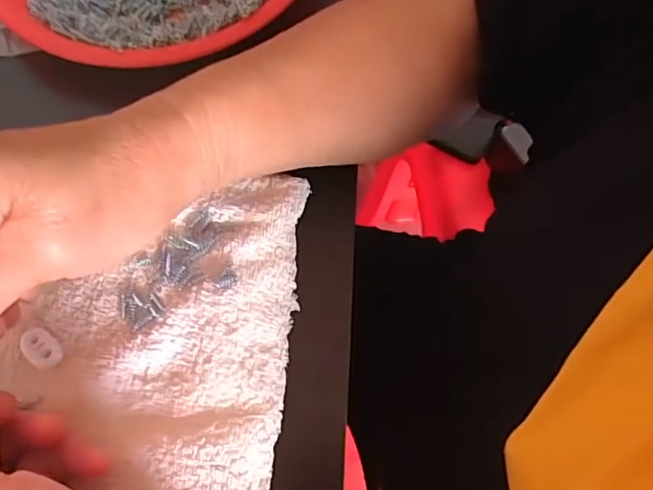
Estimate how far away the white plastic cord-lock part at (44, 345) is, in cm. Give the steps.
Edges: (19, 348), (62, 348)
Physical size ≈ 2.0 cm
Size in the image = 62 - 19 = 43 px
Focal length ≈ 560 px
Distance = focal length · physical size / size in the image = 560 · 2.0 / 43 = 26.0 cm
